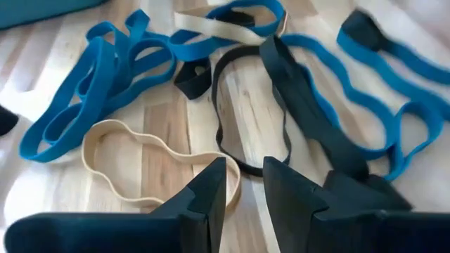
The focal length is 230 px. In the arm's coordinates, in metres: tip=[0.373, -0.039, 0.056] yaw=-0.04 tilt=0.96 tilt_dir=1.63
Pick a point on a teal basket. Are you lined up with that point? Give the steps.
Teal basket: at (21, 11)
Going straight down, the gripper lands at: (254, 207)
Offset right in the image: about -0.314 m
Offset up in the image: about 0.283 m
Image right, in the arm's axes = (cos(yaw), sin(yaw)) = (cos(-0.04), sin(-0.04)) = (0.999, -0.040)
Image up, in the arm's axes = (-sin(yaw), cos(yaw)) = (0.040, 0.999)
Move = offset right * image right + offset up * image up = -0.314 * (0.999, -0.040) + 0.283 * (0.040, 0.999) = (-0.302, 0.295) m
Target = tip + move = (0.373, -0.039) + (-0.302, 0.295) = (0.071, 0.256) m
Distance to move = sqrt((-0.302)^2 + 0.295^2) = 0.422 m
Lined up (within 0.02 m)? 0.422 >= 0.02, so no
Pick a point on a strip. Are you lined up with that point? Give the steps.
Strip: at (110, 126)
Going straight down, the gripper lands at: (254, 207)
Offset right in the image: about -0.129 m
Offset up in the image: about 0.078 m
Image right, in the arm's axes = (cos(yaw), sin(yaw)) = (cos(-0.04), sin(-0.04)) = (0.999, -0.040)
Image up, in the arm's axes = (-sin(yaw), cos(yaw)) = (0.040, 0.999)
Move = offset right * image right + offset up * image up = -0.129 * (0.999, -0.040) + 0.078 * (0.040, 0.999) = (-0.126, 0.083) m
Target = tip + move = (0.373, -0.039) + (-0.126, 0.083) = (0.247, 0.044) m
Distance to move = sqrt((-0.126)^2 + 0.083^2) = 0.151 m
Lined up (within 0.02 m)? 0.151 >= 0.02, so no
